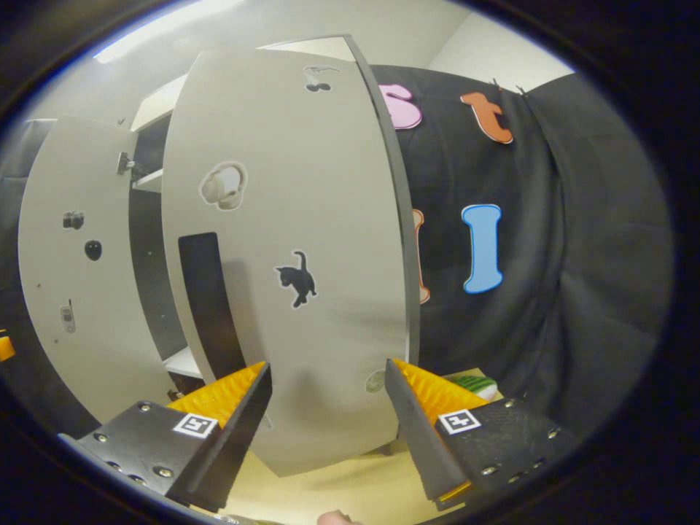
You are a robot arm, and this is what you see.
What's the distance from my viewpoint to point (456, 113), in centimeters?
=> 59.6 cm, roughly.
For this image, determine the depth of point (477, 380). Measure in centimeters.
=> 49.8 cm from the camera.
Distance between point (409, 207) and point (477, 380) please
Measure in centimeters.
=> Best guess: 57.6 cm.
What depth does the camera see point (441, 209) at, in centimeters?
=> It's about 64.8 cm away.
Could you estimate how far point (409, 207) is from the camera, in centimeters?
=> 26.1 cm or so.
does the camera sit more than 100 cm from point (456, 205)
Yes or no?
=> no
